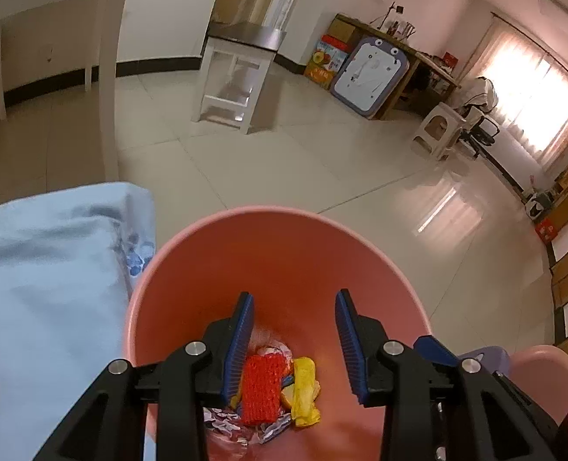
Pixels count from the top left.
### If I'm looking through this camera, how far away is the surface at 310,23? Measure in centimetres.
190 cm

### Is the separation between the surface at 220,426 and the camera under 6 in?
nope

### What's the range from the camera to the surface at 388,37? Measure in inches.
65 in

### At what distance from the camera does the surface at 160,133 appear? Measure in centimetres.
104 cm

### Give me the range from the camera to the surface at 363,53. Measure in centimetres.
185 cm

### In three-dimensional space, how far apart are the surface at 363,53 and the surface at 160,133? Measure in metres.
1.82 m

